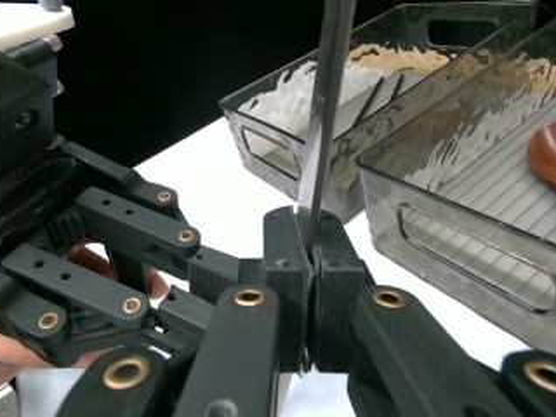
Compared with the spot at <73, 287>, is the spot at <475, 132> farther from the camera? -> Yep
Compared with the spot at <501, 162>, is the spot at <101, 40> farther from the camera? -> Yep
Compared with the spot at <400, 172>, is the spot at <449, 35> farther from the camera? -> Yep
